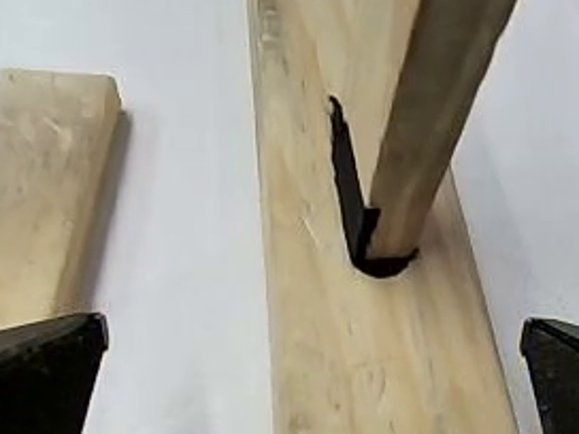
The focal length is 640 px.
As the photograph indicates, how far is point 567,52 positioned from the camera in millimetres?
179

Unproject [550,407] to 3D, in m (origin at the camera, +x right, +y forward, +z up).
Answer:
(0.036, 0.085, -0.026)

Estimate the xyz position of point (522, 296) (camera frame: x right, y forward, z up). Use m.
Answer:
(0.049, 0.132, -0.017)

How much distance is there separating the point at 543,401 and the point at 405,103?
0.046 m

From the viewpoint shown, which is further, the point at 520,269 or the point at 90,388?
the point at 520,269

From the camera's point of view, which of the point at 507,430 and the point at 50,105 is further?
the point at 50,105

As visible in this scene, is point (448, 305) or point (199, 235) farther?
point (199, 235)

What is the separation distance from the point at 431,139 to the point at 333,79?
5.7cm

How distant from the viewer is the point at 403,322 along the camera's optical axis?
10.8cm

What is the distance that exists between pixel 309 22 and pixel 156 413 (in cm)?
9.3

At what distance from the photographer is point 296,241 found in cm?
11.8

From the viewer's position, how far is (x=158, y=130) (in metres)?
0.157

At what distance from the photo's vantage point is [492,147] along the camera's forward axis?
0.517ft

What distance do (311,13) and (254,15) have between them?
0.013 m

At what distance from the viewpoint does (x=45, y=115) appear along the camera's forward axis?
142 millimetres

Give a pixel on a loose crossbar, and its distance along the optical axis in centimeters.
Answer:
(13, 224), 12.6 centimeters

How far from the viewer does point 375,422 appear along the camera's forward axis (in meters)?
0.098

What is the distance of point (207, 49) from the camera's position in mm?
174
